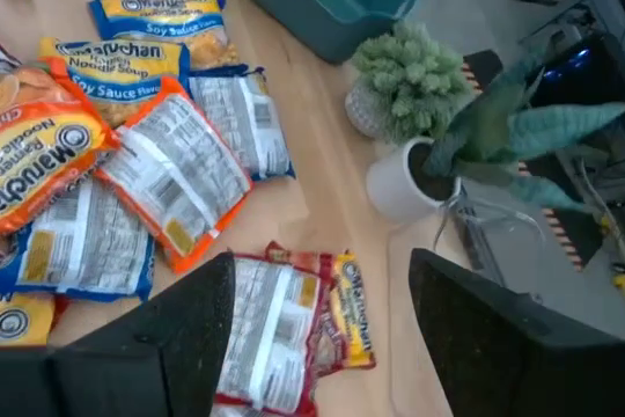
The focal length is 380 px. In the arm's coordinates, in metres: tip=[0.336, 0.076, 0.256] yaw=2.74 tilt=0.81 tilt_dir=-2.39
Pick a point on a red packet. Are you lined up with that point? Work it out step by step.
Red packet: pixel (276, 337)
Where the gripper would land, going straight down: (182, 327)
Error right in the image ~ 0.070 m
Error up in the image ~ -0.009 m
Image right, in the arm's axes = (cos(yaw), sin(yaw)) = (cos(2.74), sin(2.74)) = (-0.920, 0.391)
Image up, in the arm's axes = (-sin(yaw), cos(yaw)) = (-0.391, -0.920)
Move = error right * image right + error up * image up = 0.070 * (-0.920, 0.391) + (-0.009) * (-0.391, -0.920) = (-0.061, 0.036) m
New position = tip + move = (0.336, 0.076) + (-0.061, 0.036) = (0.275, 0.112) m
Distance to move = sqrt((-0.061)**2 + 0.036**2) = 0.071 m
Lined up (within 0.02 m)? 0.071 >= 0.02, so no
